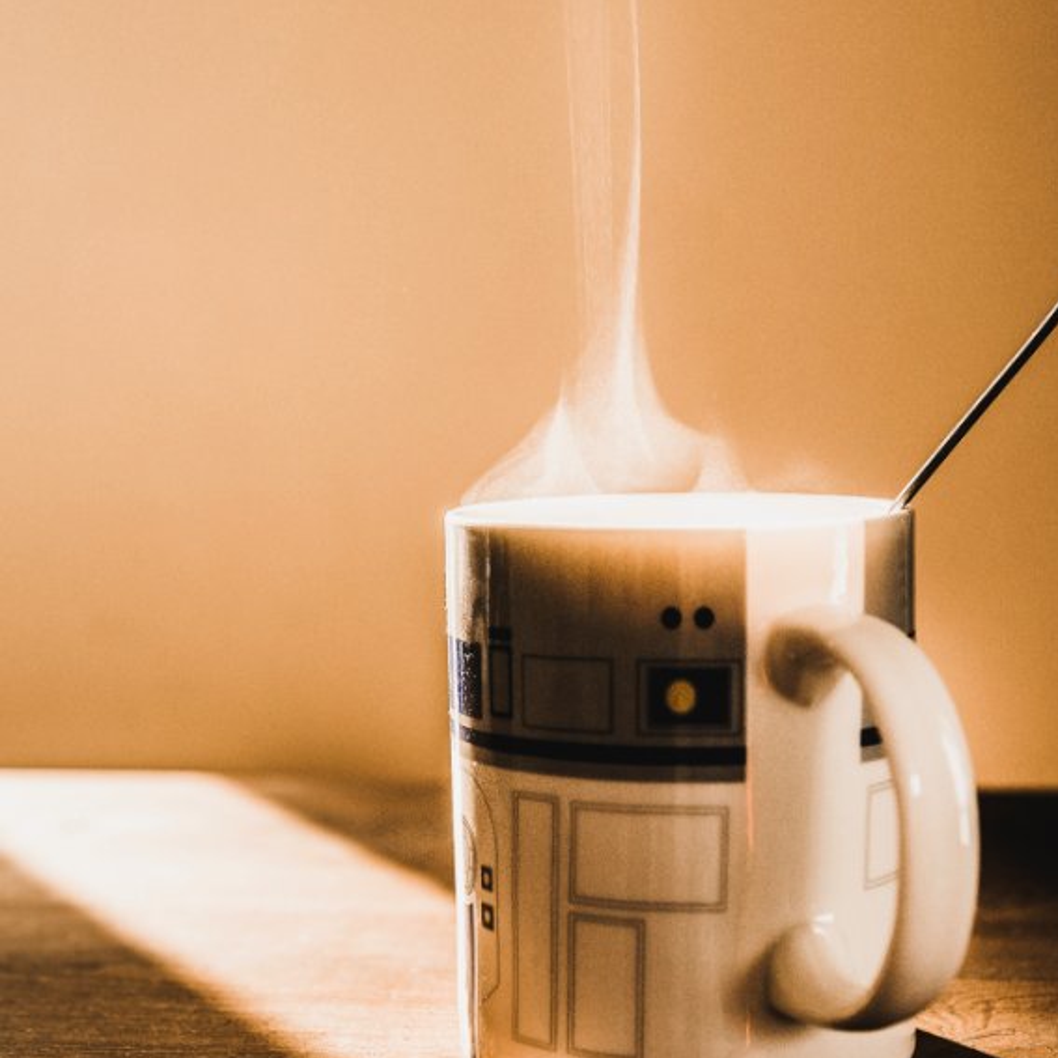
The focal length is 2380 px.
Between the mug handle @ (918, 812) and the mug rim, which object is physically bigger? the mug rim
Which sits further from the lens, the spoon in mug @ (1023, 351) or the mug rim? the mug rim
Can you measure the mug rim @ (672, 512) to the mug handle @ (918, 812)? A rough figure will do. 12cm
